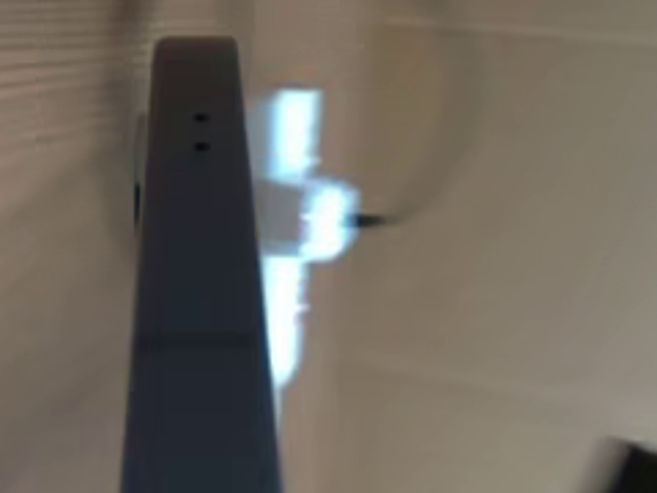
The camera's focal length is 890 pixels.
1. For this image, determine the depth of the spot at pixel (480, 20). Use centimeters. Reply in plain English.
Seen from the camera, the spot at pixel (480, 20) lies at a depth of 93.5 cm.
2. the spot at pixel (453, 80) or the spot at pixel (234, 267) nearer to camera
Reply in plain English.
Of the spot at pixel (453, 80) and the spot at pixel (234, 267), the lower depth value goes to the spot at pixel (234, 267).
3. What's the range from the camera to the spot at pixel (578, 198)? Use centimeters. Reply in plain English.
The spot at pixel (578, 198) appears at a camera distance of 95.4 cm.
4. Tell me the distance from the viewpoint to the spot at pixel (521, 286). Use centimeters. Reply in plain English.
Measured from the camera, the spot at pixel (521, 286) is 98.6 cm away.
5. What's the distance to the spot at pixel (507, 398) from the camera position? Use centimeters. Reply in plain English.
In camera coordinates, the spot at pixel (507, 398) has a depth of 101.8 cm.
